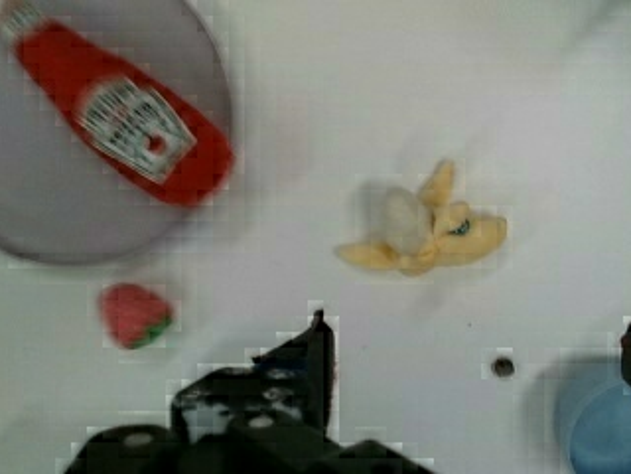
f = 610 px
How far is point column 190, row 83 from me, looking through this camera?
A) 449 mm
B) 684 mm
A
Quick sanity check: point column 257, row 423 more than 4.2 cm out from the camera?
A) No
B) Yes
B
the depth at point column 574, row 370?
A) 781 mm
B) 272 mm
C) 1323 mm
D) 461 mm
D
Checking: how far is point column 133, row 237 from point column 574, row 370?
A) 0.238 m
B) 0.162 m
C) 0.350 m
C
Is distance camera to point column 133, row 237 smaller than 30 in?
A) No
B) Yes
B
